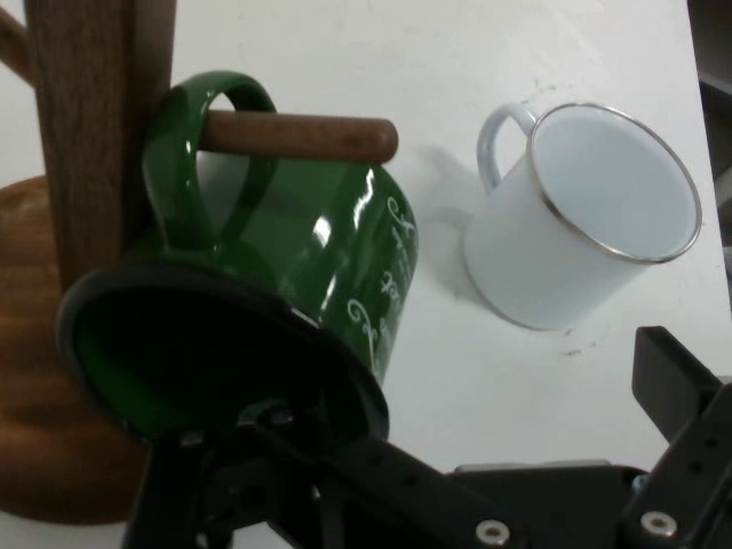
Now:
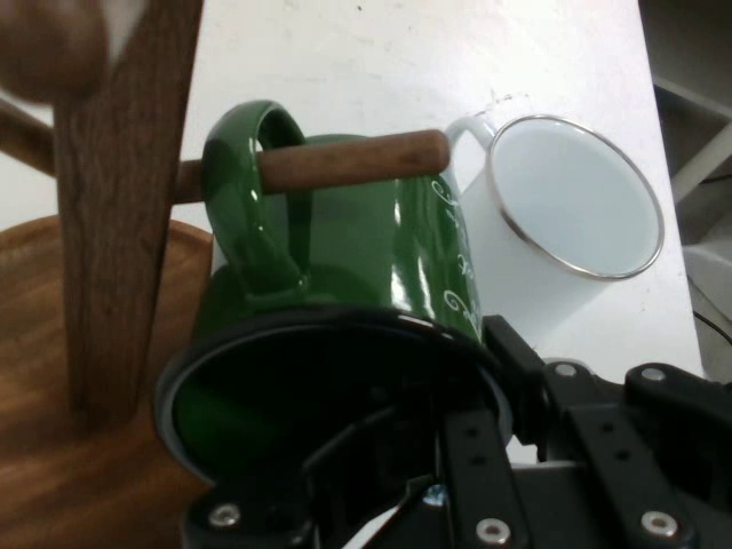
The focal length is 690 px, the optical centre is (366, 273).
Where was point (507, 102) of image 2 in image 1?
[550, 91]
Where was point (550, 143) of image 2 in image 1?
[591, 130]
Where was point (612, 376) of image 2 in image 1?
hidden
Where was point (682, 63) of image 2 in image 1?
[730, 62]
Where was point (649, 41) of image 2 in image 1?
[697, 39]
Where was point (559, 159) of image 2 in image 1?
[600, 146]
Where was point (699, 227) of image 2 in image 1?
out of view
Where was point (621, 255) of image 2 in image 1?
[659, 241]
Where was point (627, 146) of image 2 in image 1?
[669, 139]
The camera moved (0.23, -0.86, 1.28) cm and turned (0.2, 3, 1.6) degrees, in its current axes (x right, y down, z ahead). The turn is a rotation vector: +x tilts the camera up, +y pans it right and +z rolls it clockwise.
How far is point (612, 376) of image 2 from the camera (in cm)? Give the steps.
Same point in image 1: hidden, so can't triangulate
Depth by eye ≈ 35.5 cm
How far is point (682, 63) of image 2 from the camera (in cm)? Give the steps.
Same point in image 1: (730, 62)
Lens distortion: small
With the camera's turn undone = (730, 62) rotated by (-0.2, -3, -1.6) degrees = (679, 61)
Parallax in x = 679 - 682 = -3 px, too small to triangulate
Depth by eye ≈ 125.2 cm
